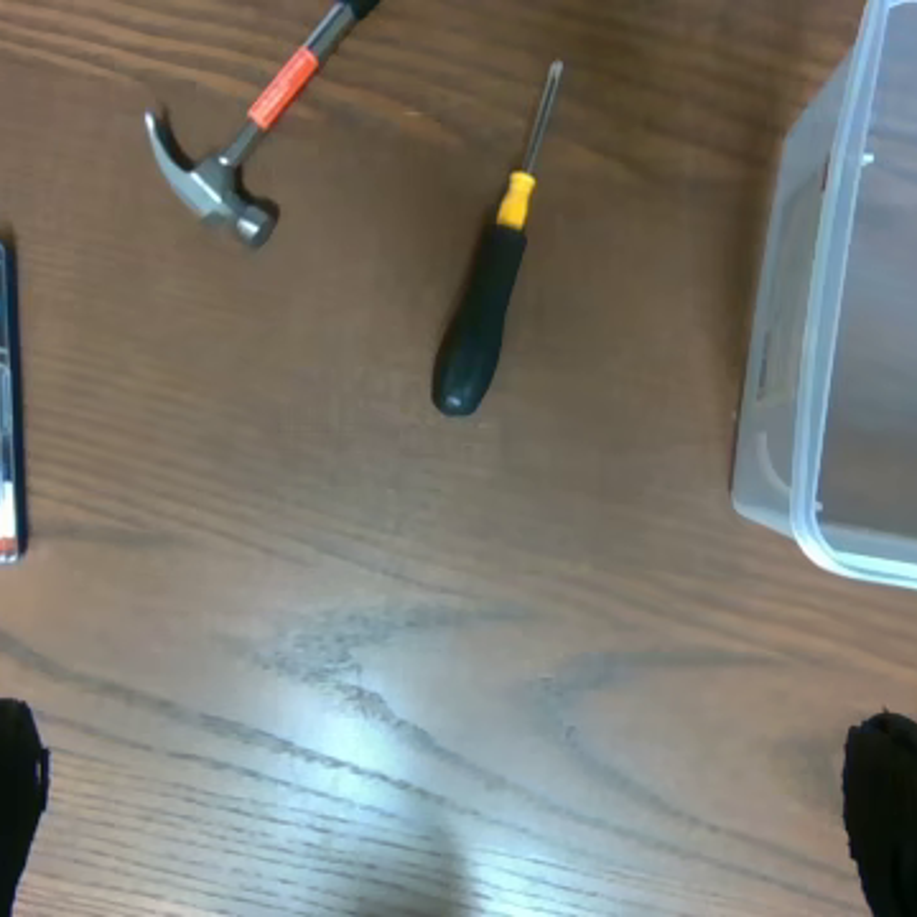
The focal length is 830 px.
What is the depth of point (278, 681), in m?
0.337
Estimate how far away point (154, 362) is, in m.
0.339
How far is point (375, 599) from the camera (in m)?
0.337
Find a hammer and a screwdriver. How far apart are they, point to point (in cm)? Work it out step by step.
Hammer: at (205, 182), depth ≈ 33.3 cm
Screwdriver: at (472, 345), depth ≈ 32.7 cm
Difference in the image plane ≈ 12.7 cm
Depth difference = 33.3 − 32.7 = 0.6 cm
Distance = √(difference in the image plane² + depth difference²) = √(12.7² + 0.6²) = 12.7 cm
